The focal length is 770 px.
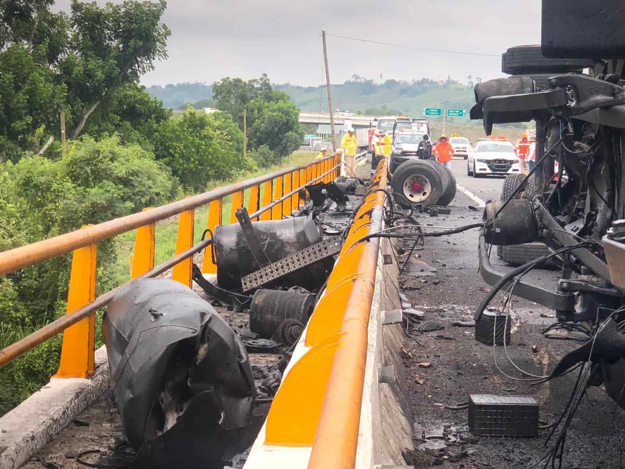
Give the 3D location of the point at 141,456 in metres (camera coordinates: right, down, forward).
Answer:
(-0.82, 1.07, 3.70)

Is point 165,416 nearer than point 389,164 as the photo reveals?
Yes

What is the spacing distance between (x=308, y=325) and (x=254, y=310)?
2.62 metres

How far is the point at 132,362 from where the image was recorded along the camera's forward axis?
3.64 meters

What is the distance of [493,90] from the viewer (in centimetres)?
605

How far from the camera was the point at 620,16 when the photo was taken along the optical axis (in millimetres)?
3896

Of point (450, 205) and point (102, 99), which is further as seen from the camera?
point (102, 99)

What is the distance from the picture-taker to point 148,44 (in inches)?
1893

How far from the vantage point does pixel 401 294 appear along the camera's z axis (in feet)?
27.8

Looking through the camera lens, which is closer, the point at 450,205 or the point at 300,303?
the point at 300,303

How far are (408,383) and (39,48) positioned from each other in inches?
1715

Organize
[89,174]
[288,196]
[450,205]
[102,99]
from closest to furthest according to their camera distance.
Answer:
[288,196] → [450,205] → [89,174] → [102,99]

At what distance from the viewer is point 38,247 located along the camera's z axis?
141 inches

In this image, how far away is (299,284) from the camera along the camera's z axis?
24.1 feet

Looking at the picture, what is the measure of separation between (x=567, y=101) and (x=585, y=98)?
0.10 metres

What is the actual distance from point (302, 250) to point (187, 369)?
3492mm

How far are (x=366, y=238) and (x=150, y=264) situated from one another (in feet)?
5.19

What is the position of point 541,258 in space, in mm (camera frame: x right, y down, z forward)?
(1344, 139, 4520)

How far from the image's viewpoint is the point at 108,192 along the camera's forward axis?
2750 cm

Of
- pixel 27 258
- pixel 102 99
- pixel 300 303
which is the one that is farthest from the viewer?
pixel 102 99

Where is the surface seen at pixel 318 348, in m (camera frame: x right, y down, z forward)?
(0.02, 0.42, 2.85)

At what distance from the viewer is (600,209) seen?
455 centimetres

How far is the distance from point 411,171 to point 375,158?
76.7ft
